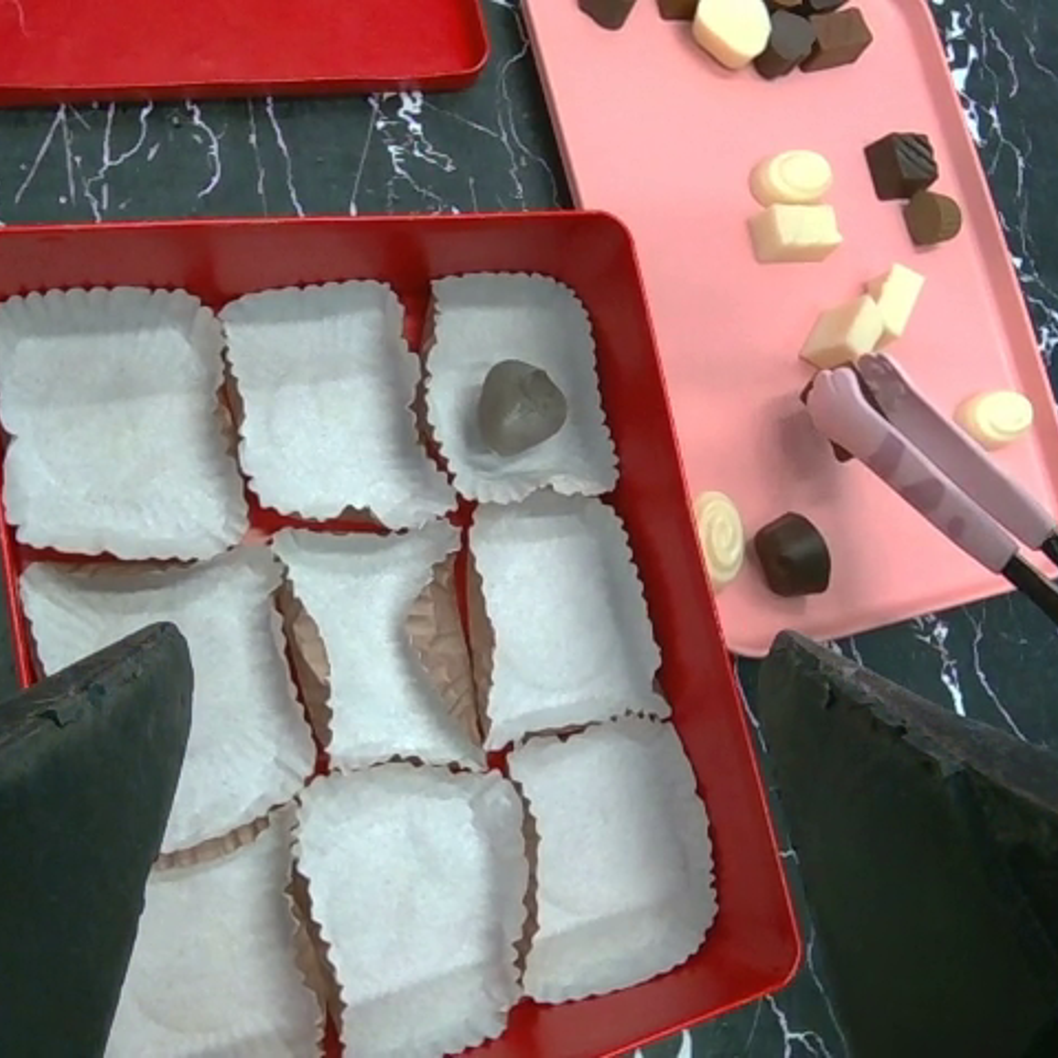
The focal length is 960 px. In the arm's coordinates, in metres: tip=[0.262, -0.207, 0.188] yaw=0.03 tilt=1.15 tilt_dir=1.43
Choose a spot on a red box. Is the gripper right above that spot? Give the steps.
Red box: pixel (221, 258)
Where the gripper would land: (299, 709)
Offset right in the picture ≈ -0.034 m
Offset up in the picture ≈ 0.130 m
Picture right, in the arm's axes = (cos(yaw), sin(yaw)) = (cos(0.03), sin(0.03)) = (1.000, 0.030)
Picture up, in the arm's axes = (-sin(yaw), cos(yaw)) = (-0.030, 1.000)
Move = offset right · picture right + offset up · picture up = -0.034 · (1.000, 0.030) + 0.130 · (-0.030, 1.000) = (-0.038, 0.129) m
Goal = tip + move = (0.262, -0.207) + (-0.038, 0.129) = (0.224, -0.078) m
Length of the move = √((-0.038)² + 0.129²) = 0.134 m
Lined up (within 0.02 m)? 0.134 ≥ 0.02, so no
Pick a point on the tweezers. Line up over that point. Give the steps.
Tweezers: pixel (878, 419)
Where the gripper would land: (299, 709)
Offset right in the picture ≈ 0.196 m
Offset up in the picture ≈ 0.105 m
Picture right, in the arm's axes = (cos(yaw), sin(yaw)) = (cos(0.03), sin(0.03)) = (1.000, 0.030)
Picture up, in the arm's axes = (-sin(yaw), cos(yaw)) = (-0.030, 1.000)
Move = offset right · picture right + offset up · picture up = 0.196 · (1.000, 0.030) + 0.105 · (-0.030, 1.000) = (0.193, 0.111) m
Goal = tip + move = (0.262, -0.207) + (0.193, 0.111) = (0.455, -0.096) m
Length of the move = √(0.193² + 0.111²) = 0.223 m
Lined up before the move (within 0.02 m)? 0.223 ≥ 0.02, so no
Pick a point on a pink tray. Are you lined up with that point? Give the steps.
Pink tray: pixel (671, 122)
Where the gripper would land: (299, 709)
Offset right in the picture ≈ 0.146 m
Offset up in the picture ≈ 0.249 m
Picture right, in the arm's axes = (cos(yaw), sin(yaw)) = (cos(0.03), sin(0.03)) = (1.000, 0.030)
Picture up, in the arm's axes = (-sin(yaw), cos(yaw)) = (-0.030, 1.000)
Move = offset right · picture right + offset up · picture up = 0.146 · (1.000, 0.030) + 0.249 · (-0.030, 1.000) = (0.139, 0.253) m
Goal = tip + move = (0.262, -0.207) + (0.139, 0.253) = (0.401, 0.046) m
Length of the move = √(0.139² + 0.253²) = 0.289 m
Lined up (within 0.02 m)? 0.289 ≥ 0.02, so no
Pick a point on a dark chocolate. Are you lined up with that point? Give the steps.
Dark chocolate: pixel (935, 219)
Where the gripper would land: (299, 709)
Offset right in the picture ≈ 0.274 m
Offset up in the picture ≈ 0.224 m
Picture right, in the arm's axes = (cos(yaw), sin(yaw)) = (cos(0.03), sin(0.03)) = (1.000, 0.030)
Picture up, in the arm's axes = (-sin(yaw), cos(yaw)) = (-0.030, 1.000)
Move = offset right · picture right + offset up · picture up = 0.274 · (1.000, 0.030) + 0.224 · (-0.030, 1.000) = (0.267, 0.232) m
Goal = tip + move = (0.262, -0.207) + (0.267, 0.232) = (0.529, 0.025) m
Length of the move = √(0.267² + 0.232²) = 0.354 m
Lined up (within 0.02 m)? 0.354 ≥ 0.02, so no
